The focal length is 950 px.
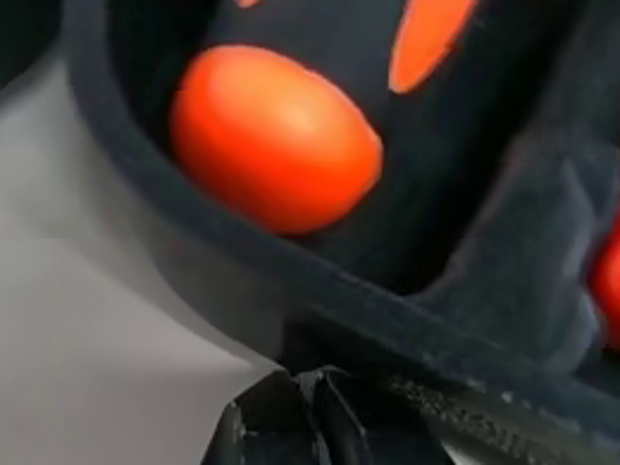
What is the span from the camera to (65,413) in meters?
0.10

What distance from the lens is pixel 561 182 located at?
10.0 cm

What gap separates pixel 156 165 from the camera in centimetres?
9.0

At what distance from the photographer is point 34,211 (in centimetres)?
11.5

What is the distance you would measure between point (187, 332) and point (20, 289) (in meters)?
0.02

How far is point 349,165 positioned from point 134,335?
31 mm

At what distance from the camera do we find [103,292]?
110mm

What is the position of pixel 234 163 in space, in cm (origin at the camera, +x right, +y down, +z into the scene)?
(-0.8, -0.7, 10.2)

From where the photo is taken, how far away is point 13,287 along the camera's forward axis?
110mm

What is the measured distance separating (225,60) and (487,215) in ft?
0.11

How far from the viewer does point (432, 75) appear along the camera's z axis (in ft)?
0.36

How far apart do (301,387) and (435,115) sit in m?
0.04

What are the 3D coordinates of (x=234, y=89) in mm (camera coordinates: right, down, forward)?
(-8, -15, 103)

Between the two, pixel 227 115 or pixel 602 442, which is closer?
pixel 602 442

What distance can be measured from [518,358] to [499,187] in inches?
1.07

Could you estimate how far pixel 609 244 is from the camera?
98 mm

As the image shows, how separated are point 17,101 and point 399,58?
0.161 feet

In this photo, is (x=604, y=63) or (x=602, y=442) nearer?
(x=602, y=442)

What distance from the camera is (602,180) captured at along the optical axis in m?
0.10

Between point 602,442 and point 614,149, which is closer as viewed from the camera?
point 602,442

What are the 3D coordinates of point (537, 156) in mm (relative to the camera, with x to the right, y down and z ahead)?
(24, -8, 104)
